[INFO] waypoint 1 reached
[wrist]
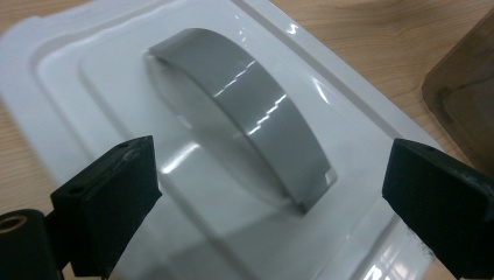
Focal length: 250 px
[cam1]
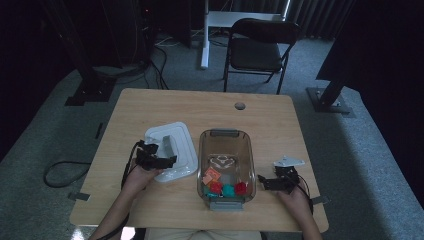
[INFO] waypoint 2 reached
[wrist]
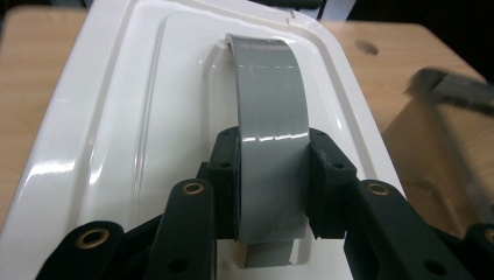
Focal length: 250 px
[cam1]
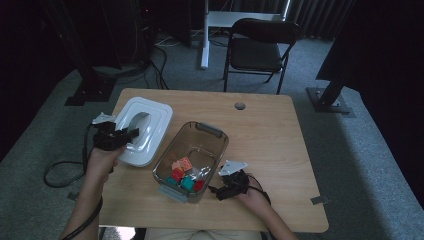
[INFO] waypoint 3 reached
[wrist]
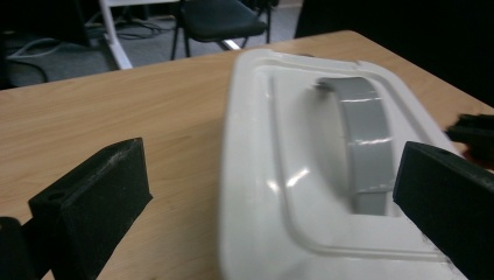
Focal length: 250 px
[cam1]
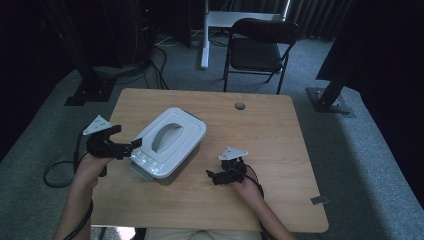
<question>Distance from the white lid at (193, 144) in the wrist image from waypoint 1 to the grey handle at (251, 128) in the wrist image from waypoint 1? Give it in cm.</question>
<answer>The grey handle at (251, 128) in the wrist image from waypoint 1 and the white lid at (193, 144) in the wrist image from waypoint 1 sit about 5.1 centimetres from each other.</answer>
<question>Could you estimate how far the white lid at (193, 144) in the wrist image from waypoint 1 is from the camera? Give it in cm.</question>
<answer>Seen from the camera, the white lid at (193, 144) in the wrist image from waypoint 1 lies at a depth of 14.0 centimetres.</answer>
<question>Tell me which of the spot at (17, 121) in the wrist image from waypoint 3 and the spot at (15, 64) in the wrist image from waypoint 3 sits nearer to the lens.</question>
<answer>Looking at the spot at (17, 121) in the wrist image from waypoint 3 and the spot at (15, 64) in the wrist image from waypoint 3, what sits nearer the lens is the spot at (17, 121) in the wrist image from waypoint 3.</answer>
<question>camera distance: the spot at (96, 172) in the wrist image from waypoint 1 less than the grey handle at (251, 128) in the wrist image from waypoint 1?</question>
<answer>yes</answer>
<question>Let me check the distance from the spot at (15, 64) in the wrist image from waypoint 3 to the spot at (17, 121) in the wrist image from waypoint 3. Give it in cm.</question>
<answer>A string stretched from the spot at (15, 64) in the wrist image from waypoint 3 to the spot at (17, 121) in the wrist image from waypoint 3 would measure 154.3 centimetres.</answer>
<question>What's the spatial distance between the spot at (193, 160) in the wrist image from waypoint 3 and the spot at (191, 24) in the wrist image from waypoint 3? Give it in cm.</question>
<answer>Straight-line distance, the spot at (193, 160) in the wrist image from waypoint 3 to the spot at (191, 24) in the wrist image from waypoint 3: 103.4 centimetres.</answer>
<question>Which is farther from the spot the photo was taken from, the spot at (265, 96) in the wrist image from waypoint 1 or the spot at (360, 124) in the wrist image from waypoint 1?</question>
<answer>Between the spot at (265, 96) in the wrist image from waypoint 1 and the spot at (360, 124) in the wrist image from waypoint 1, the object deeper in the scene is the spot at (360, 124) in the wrist image from waypoint 1.</answer>
